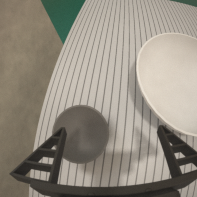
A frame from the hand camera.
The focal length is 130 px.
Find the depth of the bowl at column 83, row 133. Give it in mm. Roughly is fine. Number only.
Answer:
215
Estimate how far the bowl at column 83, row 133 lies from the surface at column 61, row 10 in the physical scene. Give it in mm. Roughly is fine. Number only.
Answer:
2645
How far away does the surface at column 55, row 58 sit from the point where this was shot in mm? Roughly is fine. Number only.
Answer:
681
